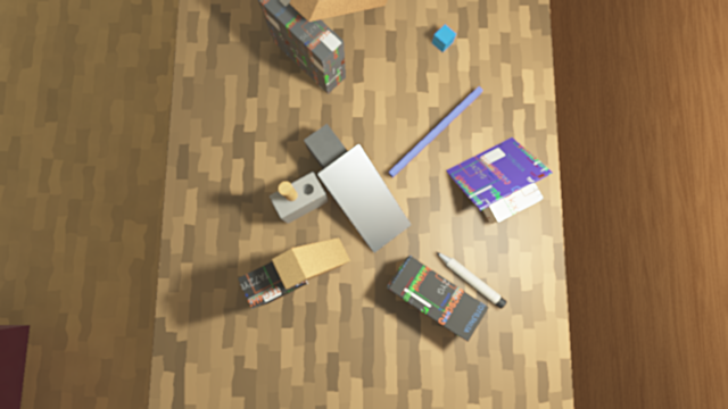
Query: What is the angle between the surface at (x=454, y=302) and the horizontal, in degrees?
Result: about 0 degrees
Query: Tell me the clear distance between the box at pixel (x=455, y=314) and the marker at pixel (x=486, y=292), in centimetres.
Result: about 1.6 centimeters
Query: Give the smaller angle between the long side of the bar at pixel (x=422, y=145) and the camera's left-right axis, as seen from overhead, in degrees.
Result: about 44 degrees
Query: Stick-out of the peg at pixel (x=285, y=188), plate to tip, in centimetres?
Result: about 5.8 centimeters
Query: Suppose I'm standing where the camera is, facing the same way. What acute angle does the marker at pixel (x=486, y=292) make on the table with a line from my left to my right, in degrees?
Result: about 39 degrees
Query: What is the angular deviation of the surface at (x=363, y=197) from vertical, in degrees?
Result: about 63 degrees
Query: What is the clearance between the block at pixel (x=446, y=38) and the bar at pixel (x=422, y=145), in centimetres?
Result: about 9.1 centimeters
